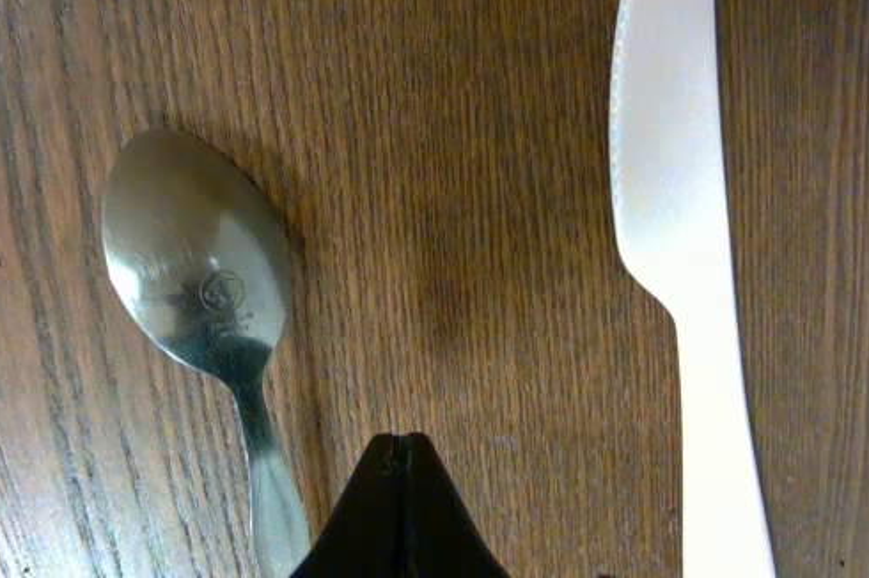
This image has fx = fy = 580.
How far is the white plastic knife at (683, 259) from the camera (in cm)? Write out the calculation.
Real span: about 2.1 cm
Endpoints: (625, 265), (729, 255)
Apparent span = sqrt((729 - 625)^2 + (265 - 255)^2) = 104 px
Depth = focal length * real span / apparent span = 580 * 2.1 / 104 = 11.7 cm
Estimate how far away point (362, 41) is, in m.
0.10
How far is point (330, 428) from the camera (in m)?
0.11
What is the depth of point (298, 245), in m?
0.11
